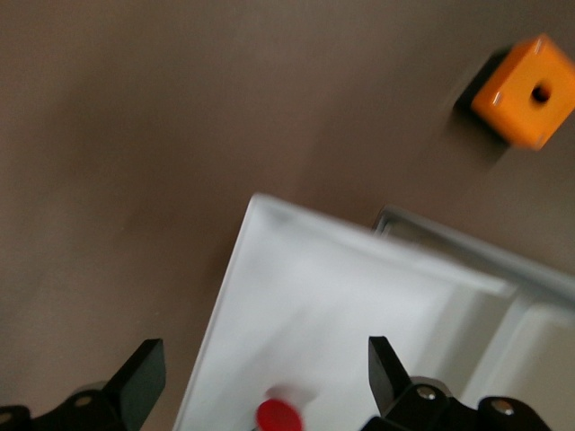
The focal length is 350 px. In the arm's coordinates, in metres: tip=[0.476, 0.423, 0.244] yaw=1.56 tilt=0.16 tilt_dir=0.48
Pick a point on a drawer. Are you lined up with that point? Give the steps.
Drawer: at (269, 296)
Spot straight below the gripper: (263, 264)
Error right in the picture ≈ 0.004 m
Error up in the picture ≈ -0.027 m
Picture right, in the arm's axes = (cos(yaw), sin(yaw)) = (cos(1.56), sin(1.56)) = (0.011, 1.000)
Picture up, in the arm's axes = (-sin(yaw), cos(yaw)) = (-1.000, 0.011)
Move = error right × picture right + error up × picture up = 0.004 × (0.011, 1.000) + (-0.027) × (-1.000, 0.011) = (0.027, 0.004) m
Target = tip + move = (0.476, 0.423) + (0.027, 0.004) = (0.503, 0.427) m
Length of the move = √(0.027² + 0.004²) = 0.027 m
Lined up (within 0.02 m)? 0.027 ≥ 0.02, so no
